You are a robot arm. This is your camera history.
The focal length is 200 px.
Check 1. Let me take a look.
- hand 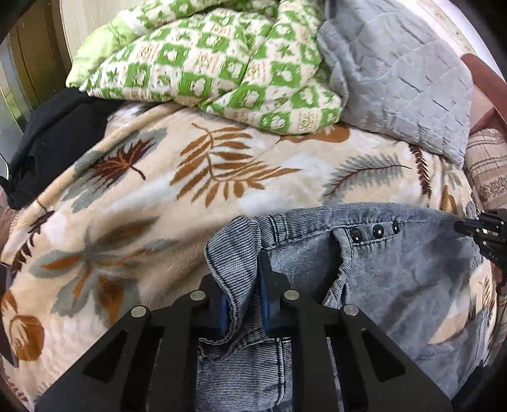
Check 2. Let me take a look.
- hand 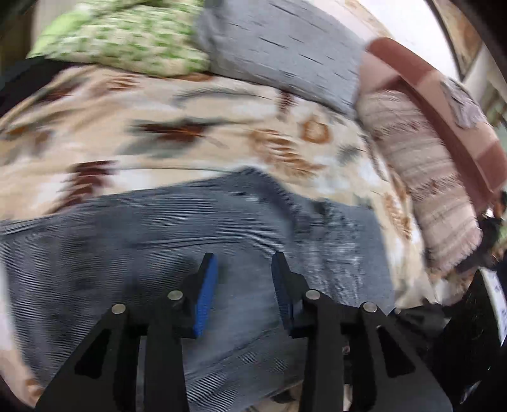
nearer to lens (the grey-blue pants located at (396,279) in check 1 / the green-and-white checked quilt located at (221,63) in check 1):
The grey-blue pants.
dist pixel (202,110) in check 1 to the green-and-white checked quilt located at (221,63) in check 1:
8.8 centimetres.
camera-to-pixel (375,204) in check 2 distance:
37.3 centimetres.
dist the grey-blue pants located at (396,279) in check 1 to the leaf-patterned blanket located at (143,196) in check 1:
27.7 centimetres.
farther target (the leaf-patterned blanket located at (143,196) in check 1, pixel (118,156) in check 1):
Pixel (118,156) in check 1.
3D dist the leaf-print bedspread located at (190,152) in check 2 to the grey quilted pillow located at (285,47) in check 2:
43.9 centimetres.
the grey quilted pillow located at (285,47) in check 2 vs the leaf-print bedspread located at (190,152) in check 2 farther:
The grey quilted pillow.
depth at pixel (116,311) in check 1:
13.0 centimetres.
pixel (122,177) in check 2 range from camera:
19.4 centimetres.
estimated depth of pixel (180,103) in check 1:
25.3 centimetres.
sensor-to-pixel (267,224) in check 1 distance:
12.8 centimetres.
